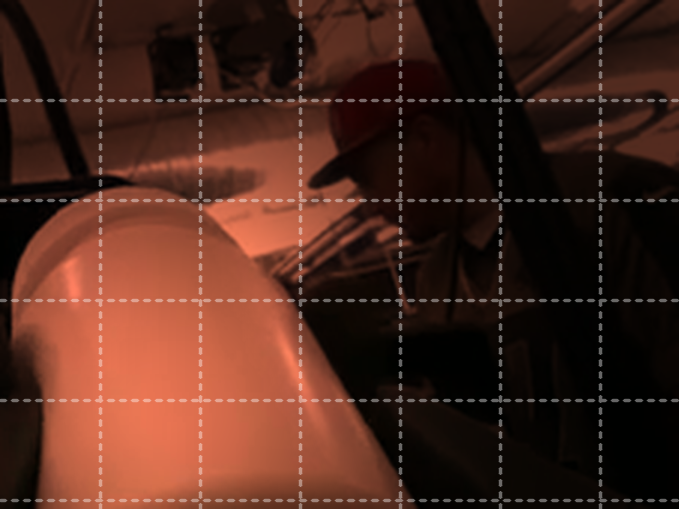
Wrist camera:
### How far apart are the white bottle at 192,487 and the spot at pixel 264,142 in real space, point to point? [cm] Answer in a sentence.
The spot at pixel 264,142 lies at a distance from the white bottle at 192,487 of about 472 cm.

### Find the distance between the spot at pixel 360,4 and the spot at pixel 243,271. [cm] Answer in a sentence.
Measured in 3D, the distance from the spot at pixel 360,4 to the spot at pixel 243,271 is 452 cm.

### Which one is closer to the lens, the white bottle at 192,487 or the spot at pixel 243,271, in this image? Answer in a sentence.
Comparing how far the white bottle at 192,487 and the spot at pixel 243,271 are from the camera, the nearer is the white bottle at 192,487.

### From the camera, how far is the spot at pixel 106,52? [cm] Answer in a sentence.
Along the camera's viewing axis, the spot at pixel 106,52 is 408 cm out.

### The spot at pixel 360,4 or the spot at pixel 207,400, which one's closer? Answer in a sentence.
Of the spot at pixel 360,4 and the spot at pixel 207,400, the one nearer the lens is the spot at pixel 207,400.

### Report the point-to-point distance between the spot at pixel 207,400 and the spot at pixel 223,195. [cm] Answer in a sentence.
The vector from the spot at pixel 207,400 to the spot at pixel 223,195 has a length of 483 cm.

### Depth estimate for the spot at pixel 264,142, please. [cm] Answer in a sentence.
The spot at pixel 264,142 is at a depth of 474 cm.

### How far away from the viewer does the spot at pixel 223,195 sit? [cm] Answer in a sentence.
Along the camera's viewing axis, the spot at pixel 223,195 is 487 cm out.

